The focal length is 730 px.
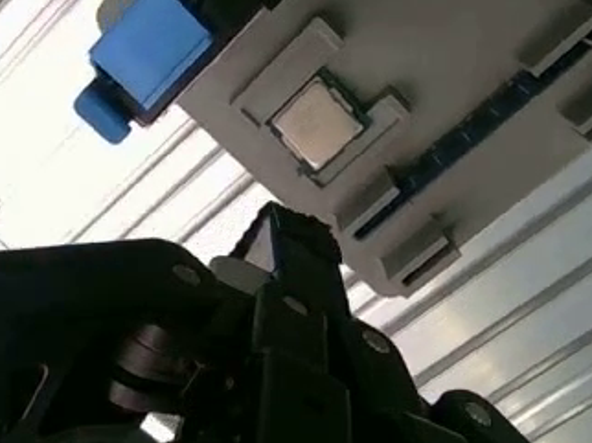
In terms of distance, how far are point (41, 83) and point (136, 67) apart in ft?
0.60

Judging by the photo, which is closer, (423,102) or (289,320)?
(289,320)

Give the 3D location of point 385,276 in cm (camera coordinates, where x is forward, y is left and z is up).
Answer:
(38.9, -4.6, -3.0)

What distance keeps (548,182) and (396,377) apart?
0.28m

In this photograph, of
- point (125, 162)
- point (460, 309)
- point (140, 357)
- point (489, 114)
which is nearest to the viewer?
point (140, 357)

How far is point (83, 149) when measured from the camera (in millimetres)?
364

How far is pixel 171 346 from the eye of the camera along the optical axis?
0.11m

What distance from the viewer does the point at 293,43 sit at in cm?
33.1

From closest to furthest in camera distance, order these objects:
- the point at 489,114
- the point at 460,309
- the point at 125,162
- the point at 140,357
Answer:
the point at 140,357 < the point at 489,114 < the point at 125,162 < the point at 460,309

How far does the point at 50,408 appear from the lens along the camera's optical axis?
0.326ft

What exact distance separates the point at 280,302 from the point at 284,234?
3.7cm

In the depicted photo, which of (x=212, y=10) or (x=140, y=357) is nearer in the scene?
(x=140, y=357)

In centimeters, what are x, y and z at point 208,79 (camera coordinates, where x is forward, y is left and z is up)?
(34.3, 4.1, 6.5)

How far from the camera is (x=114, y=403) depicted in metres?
0.11

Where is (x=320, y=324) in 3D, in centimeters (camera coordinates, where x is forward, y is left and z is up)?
(12.8, -0.4, -1.8)

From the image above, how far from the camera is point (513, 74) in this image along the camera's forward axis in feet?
1.15

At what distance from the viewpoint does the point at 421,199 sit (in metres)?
0.37

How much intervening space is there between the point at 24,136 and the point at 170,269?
274 mm

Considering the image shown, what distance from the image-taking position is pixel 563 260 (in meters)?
0.40

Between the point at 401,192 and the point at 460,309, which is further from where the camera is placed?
the point at 460,309

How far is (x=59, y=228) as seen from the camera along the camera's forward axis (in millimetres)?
381

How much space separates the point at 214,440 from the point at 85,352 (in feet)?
0.09

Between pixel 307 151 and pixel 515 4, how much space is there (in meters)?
0.11
